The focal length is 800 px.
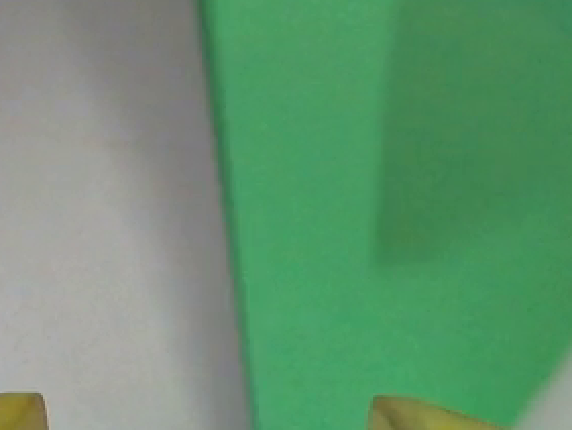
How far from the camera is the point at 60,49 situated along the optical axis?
0.15 m

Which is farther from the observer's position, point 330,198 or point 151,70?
point 151,70

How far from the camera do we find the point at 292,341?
12.5 cm

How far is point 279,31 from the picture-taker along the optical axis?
0.12m

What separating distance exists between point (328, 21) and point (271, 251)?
0.119 feet

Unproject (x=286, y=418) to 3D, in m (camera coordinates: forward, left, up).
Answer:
(0.124, 0.000, -0.030)

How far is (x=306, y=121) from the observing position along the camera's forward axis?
123 millimetres

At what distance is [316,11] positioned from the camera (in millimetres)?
122

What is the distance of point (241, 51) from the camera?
12.1cm

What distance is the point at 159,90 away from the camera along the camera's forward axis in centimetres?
14.8

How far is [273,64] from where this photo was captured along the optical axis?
122mm

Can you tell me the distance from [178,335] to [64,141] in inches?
1.69

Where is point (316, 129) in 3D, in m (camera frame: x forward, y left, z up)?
(0.124, -0.005, 0.013)

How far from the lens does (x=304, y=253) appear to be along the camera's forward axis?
12.5 centimetres

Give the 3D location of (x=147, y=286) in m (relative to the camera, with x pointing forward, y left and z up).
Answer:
(0.138, 0.024, -0.012)

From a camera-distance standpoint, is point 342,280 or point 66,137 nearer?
point 342,280

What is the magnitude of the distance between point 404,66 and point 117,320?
6.4 cm

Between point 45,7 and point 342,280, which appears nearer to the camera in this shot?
point 342,280

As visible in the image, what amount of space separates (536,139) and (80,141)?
0.08m

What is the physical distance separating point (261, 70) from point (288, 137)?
0.036 feet

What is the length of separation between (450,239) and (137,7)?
2.99 inches
